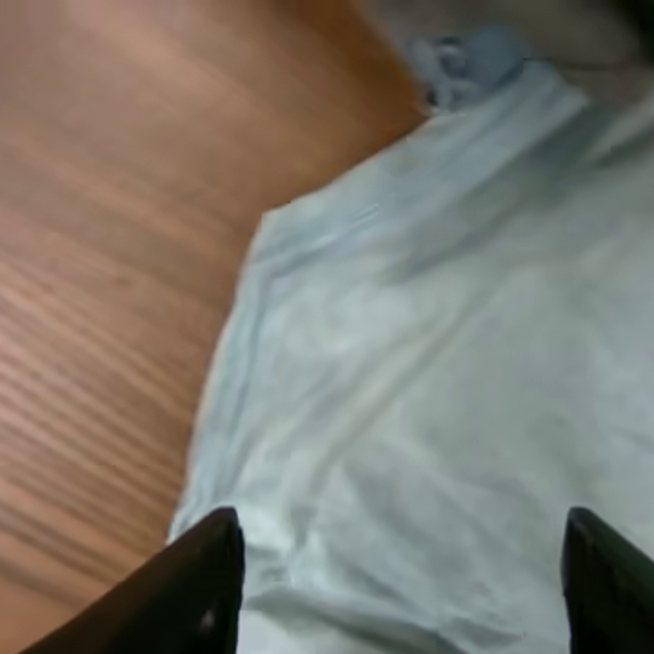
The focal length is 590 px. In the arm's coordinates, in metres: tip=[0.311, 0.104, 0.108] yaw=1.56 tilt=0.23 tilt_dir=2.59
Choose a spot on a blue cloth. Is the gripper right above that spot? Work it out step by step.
Blue cloth: pixel (589, 327)
Spot straight below the gripper: (365, 334)
Gap right in the image: about 0.084 m
Gap up in the image: about 0.001 m
Image right, in the arm's axes = (cos(yaw), sin(yaw)) = (cos(1.56), sin(1.56)) = (0.011, 1.000)
Image up, in the arm's axes = (-sin(yaw), cos(yaw)) = (-1.000, 0.011)
Move = gap right * image right + gap up * image up = 0.084 * (0.011, 1.000) + 0.001 * (-1.000, 0.011) = (0.000, 0.084) m
Target = tip + move = (0.311, 0.104) + (0.000, 0.084) = (0.311, 0.188) m
Distance to move = sqrt(0.000^2 + 0.084^2) = 0.084 m
Lined up (within 0.02 m)? 0.084 >= 0.02, so no
